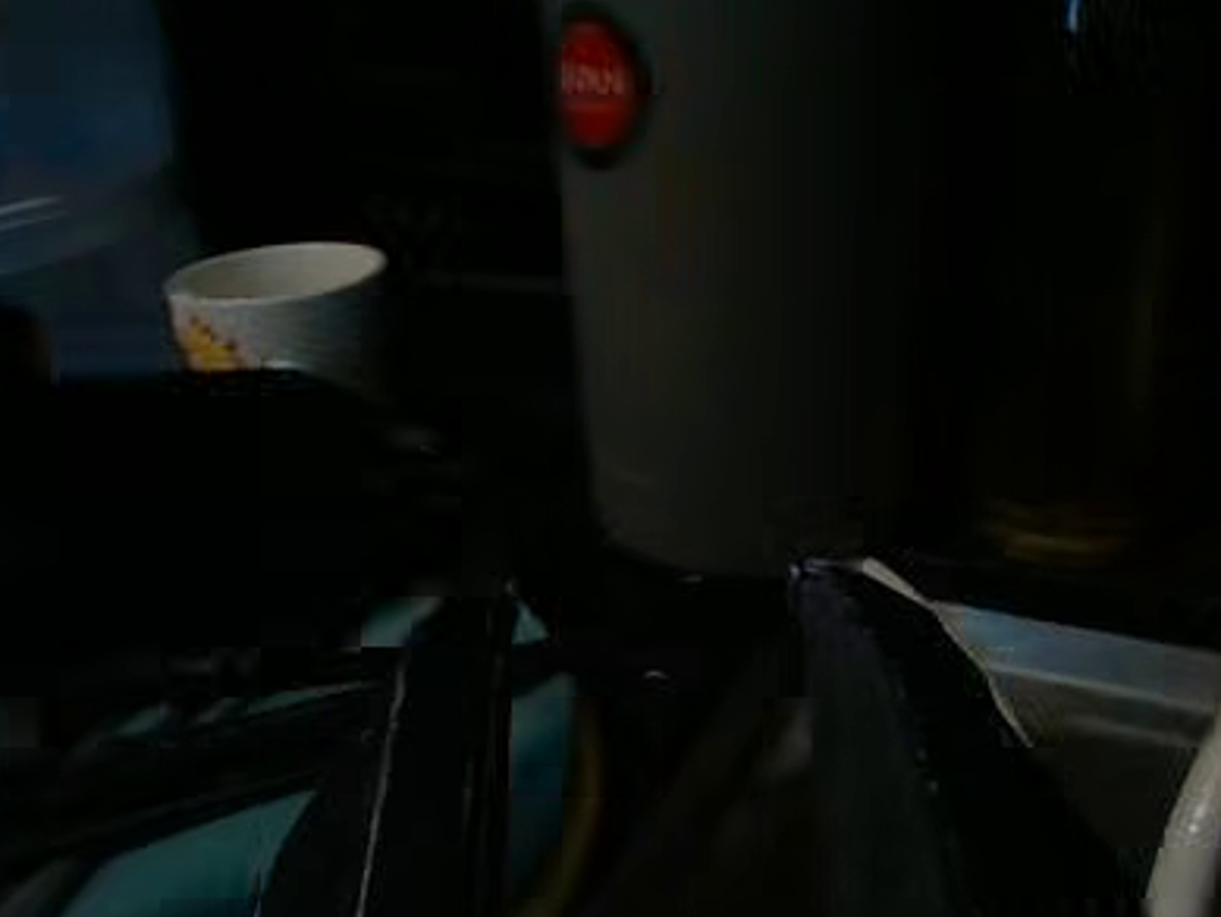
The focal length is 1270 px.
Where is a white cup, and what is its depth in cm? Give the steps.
Pixel: (265, 306)
Endpoints: (169, 308), (379, 320)
Apparent span = √((379 − 169)² + (320 − 308)²) = 210 px
Real span ≈ 8.1 cm
Depth = focal length × real span ÷ apparent span = 1270 × 8.1 ÷ 210 = 49.0 cm
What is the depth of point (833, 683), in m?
0.10
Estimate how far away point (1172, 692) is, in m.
0.39
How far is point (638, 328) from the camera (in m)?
0.41
